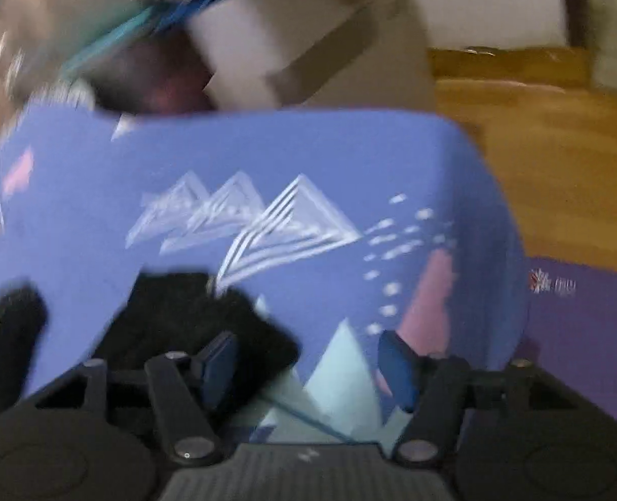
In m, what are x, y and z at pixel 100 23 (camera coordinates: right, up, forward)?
(-0.335, 0.367, 0.460)

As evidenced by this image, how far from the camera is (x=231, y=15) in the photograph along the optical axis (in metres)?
0.384

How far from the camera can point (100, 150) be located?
43.5 cm

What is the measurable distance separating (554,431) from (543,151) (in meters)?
1.075

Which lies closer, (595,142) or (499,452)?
(499,452)

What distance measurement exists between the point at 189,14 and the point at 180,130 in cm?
19.6

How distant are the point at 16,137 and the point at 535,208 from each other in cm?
114.8

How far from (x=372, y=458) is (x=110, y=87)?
27.11 inches

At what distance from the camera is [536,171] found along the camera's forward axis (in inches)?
33.76

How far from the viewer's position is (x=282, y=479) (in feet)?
0.161

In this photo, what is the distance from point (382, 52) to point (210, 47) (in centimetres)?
30.3

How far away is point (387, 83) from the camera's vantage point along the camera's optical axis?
60.9cm

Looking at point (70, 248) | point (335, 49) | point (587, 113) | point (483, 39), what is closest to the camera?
point (70, 248)

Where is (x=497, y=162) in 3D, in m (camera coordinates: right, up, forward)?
(0.520, 0.240, 0.926)

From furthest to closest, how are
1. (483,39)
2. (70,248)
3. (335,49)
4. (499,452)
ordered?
1. (483,39)
2. (335,49)
3. (70,248)
4. (499,452)

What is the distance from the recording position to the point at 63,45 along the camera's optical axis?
53.5 cm

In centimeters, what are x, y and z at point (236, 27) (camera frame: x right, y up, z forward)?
(-8.8, 27.3, 39.7)

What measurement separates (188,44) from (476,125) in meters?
0.885

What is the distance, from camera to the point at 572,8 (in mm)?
769

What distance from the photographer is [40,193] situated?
1.507 feet

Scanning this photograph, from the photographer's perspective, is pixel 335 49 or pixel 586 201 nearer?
pixel 335 49

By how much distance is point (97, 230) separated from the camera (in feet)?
0.999

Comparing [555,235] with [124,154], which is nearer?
[124,154]
